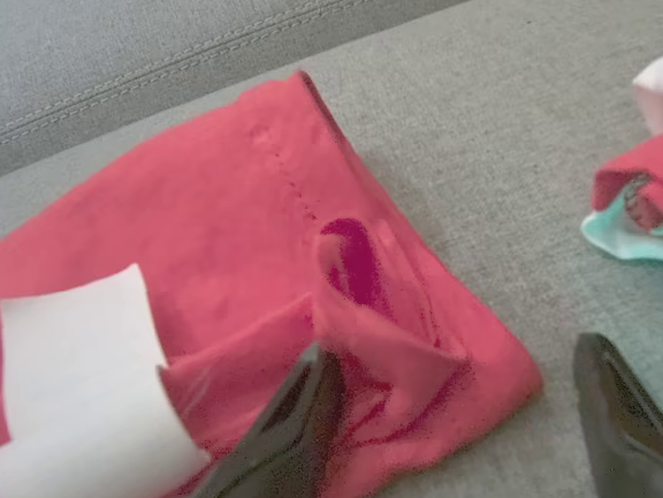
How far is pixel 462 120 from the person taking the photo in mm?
157

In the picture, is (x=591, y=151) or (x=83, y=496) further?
(x=591, y=151)

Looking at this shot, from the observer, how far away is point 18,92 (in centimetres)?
40.0

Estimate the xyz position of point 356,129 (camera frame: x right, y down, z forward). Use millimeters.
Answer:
(8, -35, 173)

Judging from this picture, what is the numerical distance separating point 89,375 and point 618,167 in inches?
3.80

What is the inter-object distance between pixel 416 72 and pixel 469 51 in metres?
0.02

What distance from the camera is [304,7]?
37.2cm

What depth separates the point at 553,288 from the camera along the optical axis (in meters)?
0.10

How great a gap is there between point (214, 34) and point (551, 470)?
1.164 feet

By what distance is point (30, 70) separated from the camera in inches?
15.98

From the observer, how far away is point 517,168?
133 mm

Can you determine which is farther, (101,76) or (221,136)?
(101,76)

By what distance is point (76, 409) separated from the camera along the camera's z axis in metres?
0.10

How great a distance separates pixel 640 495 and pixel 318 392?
0.165ft

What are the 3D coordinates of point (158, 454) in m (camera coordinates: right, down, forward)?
(-0.026, 0.031, 0.091)

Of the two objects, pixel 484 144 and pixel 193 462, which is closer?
pixel 193 462

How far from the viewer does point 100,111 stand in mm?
387

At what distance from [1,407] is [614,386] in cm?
10.3

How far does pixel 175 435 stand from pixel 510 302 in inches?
2.46

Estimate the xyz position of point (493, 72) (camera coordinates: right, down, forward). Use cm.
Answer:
(4.9, -5.4, 17.3)

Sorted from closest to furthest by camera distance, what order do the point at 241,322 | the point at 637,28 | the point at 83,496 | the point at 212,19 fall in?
the point at 83,496, the point at 241,322, the point at 637,28, the point at 212,19

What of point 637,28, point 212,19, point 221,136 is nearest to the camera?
point 221,136

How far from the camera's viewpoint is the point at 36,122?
39.2 centimetres
